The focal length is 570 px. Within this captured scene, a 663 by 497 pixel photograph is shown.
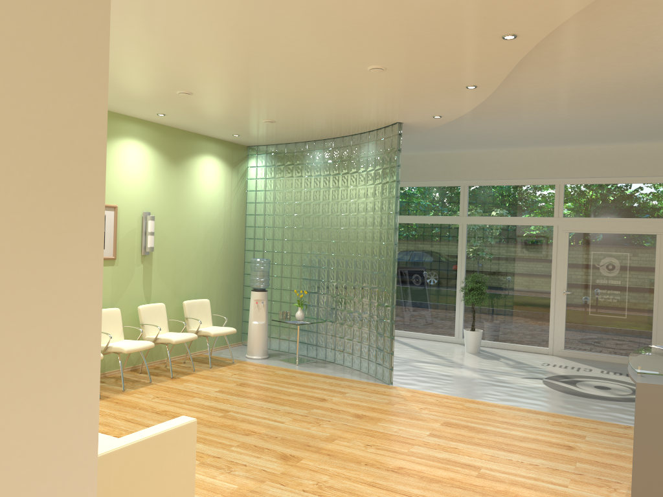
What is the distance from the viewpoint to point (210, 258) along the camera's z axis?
8.94 metres

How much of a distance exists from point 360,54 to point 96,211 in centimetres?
304

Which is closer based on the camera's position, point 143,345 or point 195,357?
point 143,345

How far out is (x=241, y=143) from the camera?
9356mm

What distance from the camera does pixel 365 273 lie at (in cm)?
797

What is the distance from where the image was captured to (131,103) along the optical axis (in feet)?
22.2

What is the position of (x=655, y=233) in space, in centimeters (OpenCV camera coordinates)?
(509, -24, 902)

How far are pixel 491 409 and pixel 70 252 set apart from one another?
5.36 m

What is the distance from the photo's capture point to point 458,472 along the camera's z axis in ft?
15.1

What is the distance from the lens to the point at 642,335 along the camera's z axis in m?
9.12

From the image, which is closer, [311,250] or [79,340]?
[79,340]

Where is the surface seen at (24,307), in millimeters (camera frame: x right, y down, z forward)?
(-1074, 207, 2006)

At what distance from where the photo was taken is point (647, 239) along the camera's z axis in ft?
29.8

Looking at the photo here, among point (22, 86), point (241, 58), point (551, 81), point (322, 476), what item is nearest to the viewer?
point (22, 86)

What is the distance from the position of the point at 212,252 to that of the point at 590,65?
19.4ft

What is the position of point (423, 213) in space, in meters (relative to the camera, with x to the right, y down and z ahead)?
(1.76, -0.66, 10.93)

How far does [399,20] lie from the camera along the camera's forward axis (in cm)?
393

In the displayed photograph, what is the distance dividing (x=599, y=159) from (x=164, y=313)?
7188 millimetres

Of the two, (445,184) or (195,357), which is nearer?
(195,357)

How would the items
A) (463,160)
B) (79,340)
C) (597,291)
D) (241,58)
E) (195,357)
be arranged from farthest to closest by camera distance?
(463,160) → (597,291) → (195,357) → (241,58) → (79,340)

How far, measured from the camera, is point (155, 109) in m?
6.99

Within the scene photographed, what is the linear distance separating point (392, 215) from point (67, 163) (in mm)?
5518

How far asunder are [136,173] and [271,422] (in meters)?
3.88
